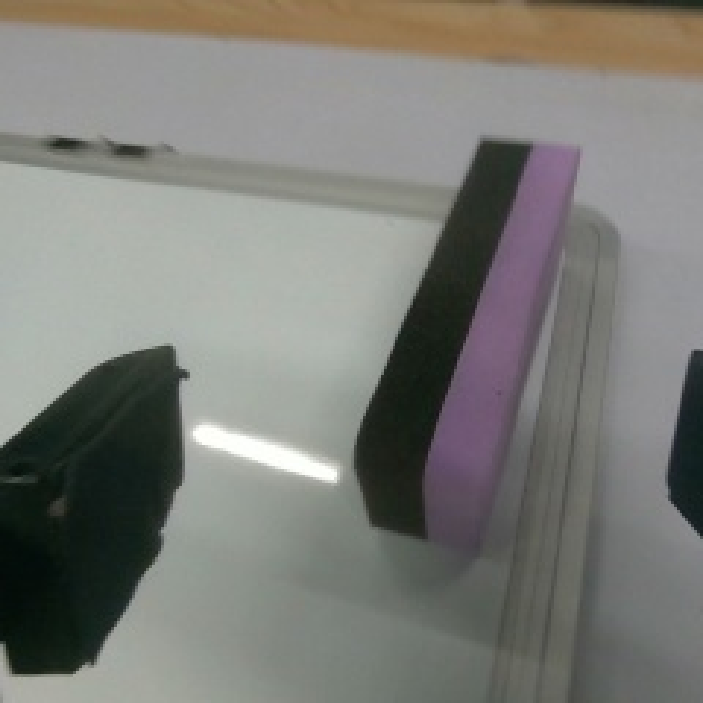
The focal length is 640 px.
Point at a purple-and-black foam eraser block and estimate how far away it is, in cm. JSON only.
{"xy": [443, 408], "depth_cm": 13.4}
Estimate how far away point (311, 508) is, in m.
0.176
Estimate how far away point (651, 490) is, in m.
0.178
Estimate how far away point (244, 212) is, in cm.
24.7
